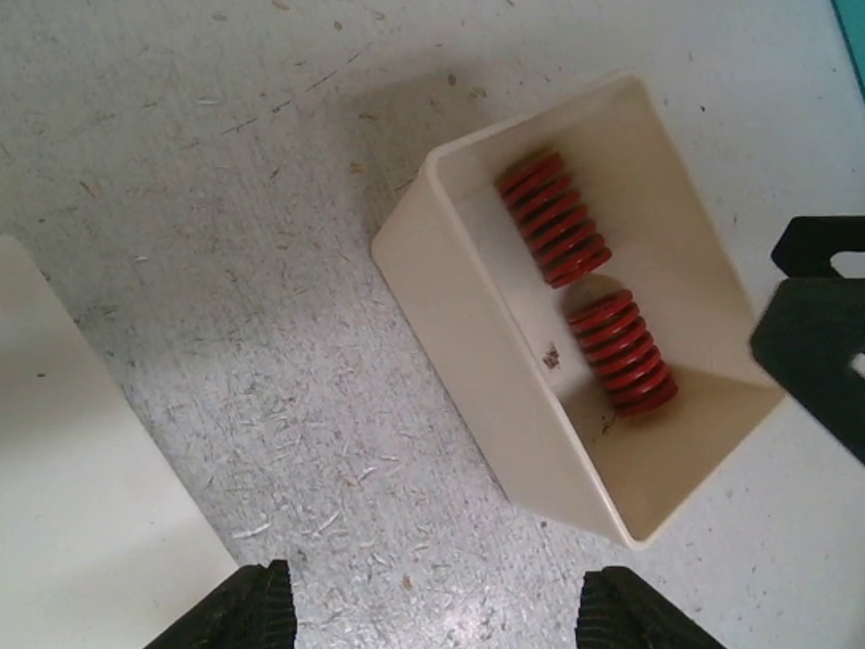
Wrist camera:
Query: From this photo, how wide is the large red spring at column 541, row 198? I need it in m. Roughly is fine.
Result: 0.03 metres
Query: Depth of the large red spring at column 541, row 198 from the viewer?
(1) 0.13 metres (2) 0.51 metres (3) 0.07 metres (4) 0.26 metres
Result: 4
